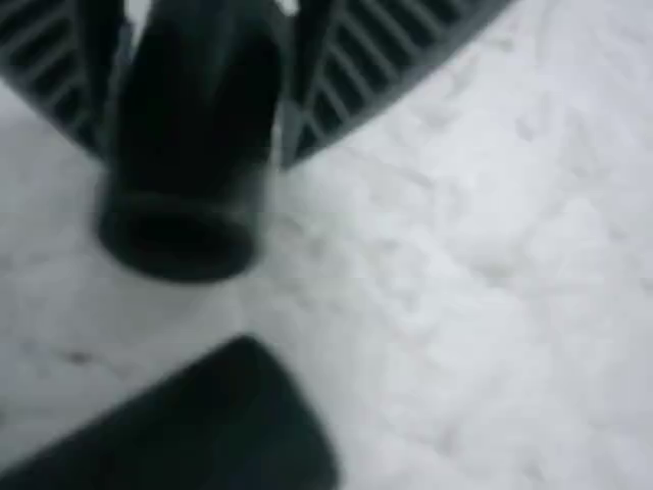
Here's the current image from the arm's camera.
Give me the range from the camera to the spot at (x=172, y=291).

Close to 14.0 centimetres.

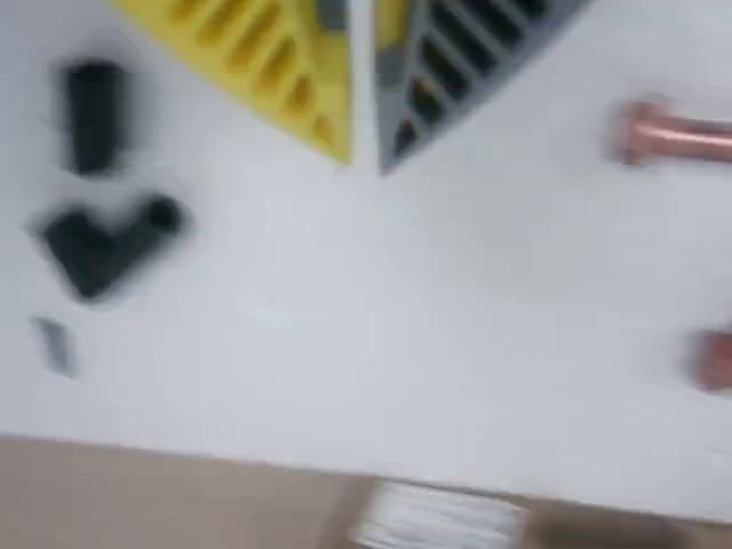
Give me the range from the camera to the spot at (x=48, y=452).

Close to 25.0 centimetres.

